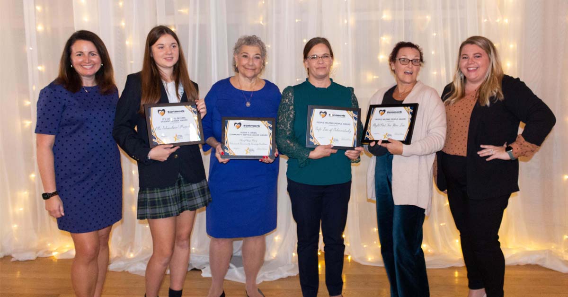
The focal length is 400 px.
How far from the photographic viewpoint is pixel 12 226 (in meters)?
3.78

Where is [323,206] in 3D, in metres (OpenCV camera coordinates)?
(0.25, 0.37, 2.53)

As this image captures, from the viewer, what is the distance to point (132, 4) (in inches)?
138

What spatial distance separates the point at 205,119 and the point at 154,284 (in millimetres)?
1080

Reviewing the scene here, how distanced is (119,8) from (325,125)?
2.35m

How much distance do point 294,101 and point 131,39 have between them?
1916 mm

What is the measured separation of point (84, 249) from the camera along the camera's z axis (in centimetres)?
225

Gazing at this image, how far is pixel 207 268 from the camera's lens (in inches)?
132

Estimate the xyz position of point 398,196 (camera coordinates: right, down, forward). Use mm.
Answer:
(668, 281, 2328)

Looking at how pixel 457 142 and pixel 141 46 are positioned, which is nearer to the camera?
pixel 457 142

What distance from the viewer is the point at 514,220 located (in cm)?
358

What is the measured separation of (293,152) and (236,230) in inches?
26.8

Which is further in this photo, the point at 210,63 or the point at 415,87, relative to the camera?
the point at 210,63

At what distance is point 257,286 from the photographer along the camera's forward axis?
3100 millimetres

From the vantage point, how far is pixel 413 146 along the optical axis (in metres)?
2.25

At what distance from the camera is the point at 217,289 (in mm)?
2807

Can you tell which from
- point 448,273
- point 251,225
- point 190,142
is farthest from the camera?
point 448,273

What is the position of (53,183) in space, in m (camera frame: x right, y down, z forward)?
(-1.26, 0.19, 2.18)

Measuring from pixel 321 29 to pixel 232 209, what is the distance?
1836 mm

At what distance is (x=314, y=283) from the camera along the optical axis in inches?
102

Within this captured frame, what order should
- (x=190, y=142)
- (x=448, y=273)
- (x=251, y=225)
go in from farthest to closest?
1. (x=448, y=273)
2. (x=251, y=225)
3. (x=190, y=142)

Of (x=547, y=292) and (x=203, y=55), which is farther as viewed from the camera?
(x=203, y=55)

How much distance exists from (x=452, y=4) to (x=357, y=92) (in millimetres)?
1106
